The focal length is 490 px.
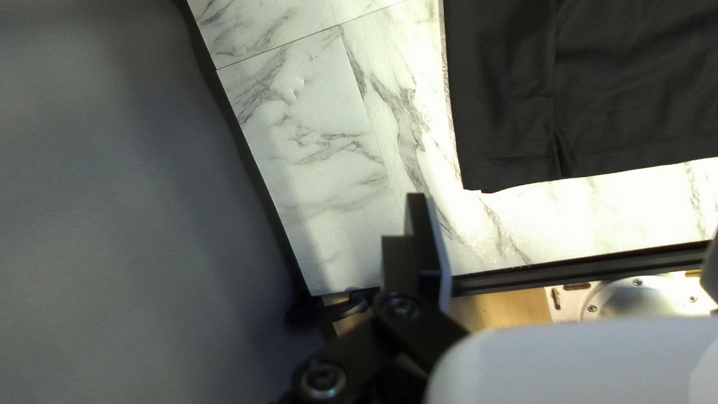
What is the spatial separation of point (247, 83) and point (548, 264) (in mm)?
392

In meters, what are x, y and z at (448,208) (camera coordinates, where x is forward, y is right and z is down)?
(0.559, 0.100, 0.008)

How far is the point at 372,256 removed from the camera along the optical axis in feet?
2.017

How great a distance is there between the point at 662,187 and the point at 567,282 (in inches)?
5.30

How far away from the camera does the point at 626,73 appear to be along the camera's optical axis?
452 mm

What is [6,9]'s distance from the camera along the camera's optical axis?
0.402 m

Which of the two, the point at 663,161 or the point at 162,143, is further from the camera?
the point at 162,143

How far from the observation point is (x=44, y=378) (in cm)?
37.0

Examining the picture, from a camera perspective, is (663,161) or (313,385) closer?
(313,385)

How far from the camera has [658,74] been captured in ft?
1.462

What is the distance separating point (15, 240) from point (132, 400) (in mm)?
165

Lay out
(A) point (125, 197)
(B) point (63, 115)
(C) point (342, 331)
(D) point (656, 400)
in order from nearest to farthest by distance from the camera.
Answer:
(D) point (656, 400) < (B) point (63, 115) < (A) point (125, 197) < (C) point (342, 331)

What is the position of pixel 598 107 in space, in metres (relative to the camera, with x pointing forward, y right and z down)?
(0.470, 0.225, -0.089)

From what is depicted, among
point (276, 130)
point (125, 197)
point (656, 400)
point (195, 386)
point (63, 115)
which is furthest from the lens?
point (276, 130)

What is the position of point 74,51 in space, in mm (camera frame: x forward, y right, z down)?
(449, -251, -133)

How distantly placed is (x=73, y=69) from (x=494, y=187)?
41.2cm

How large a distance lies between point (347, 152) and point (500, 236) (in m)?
0.196

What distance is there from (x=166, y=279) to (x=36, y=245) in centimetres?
12.9

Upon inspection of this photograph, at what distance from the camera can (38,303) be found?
1.239ft

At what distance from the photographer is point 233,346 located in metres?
0.559

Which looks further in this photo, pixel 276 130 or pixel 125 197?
pixel 276 130

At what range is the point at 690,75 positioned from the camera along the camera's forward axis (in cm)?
43.8

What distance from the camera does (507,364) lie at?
0.075 meters
